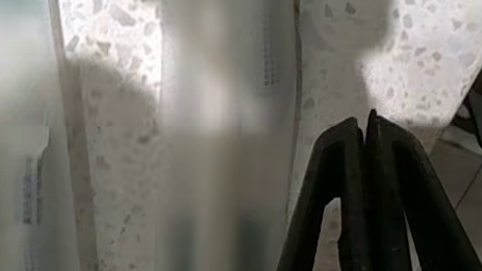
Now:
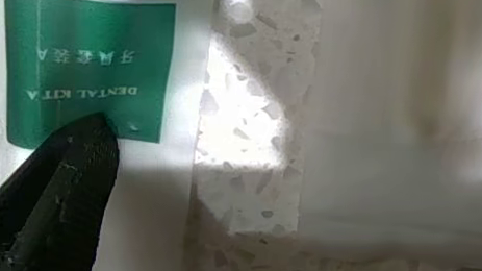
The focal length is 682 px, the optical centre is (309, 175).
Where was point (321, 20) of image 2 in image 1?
out of view
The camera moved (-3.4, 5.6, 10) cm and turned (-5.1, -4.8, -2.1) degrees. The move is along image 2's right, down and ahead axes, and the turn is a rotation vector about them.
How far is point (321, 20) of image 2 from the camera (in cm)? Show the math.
Match in image 1: out of view, so can't triangulate
Estimated depth: about 12.0 cm
